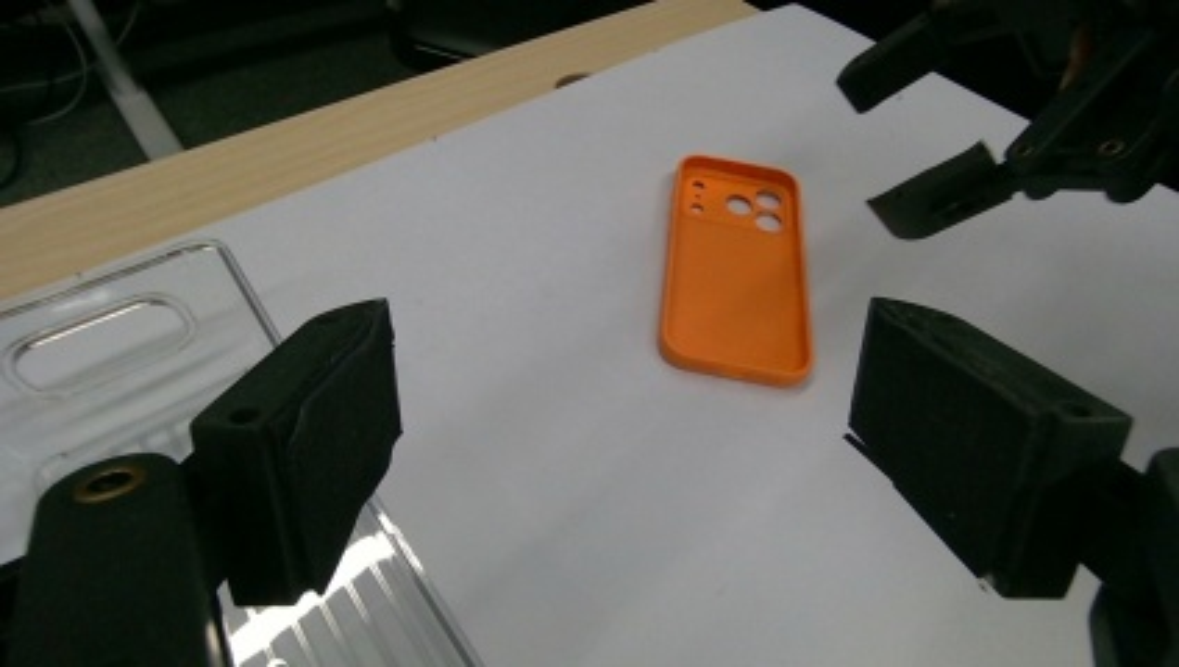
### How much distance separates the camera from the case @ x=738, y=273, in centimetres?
33.3

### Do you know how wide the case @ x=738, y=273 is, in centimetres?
8.1

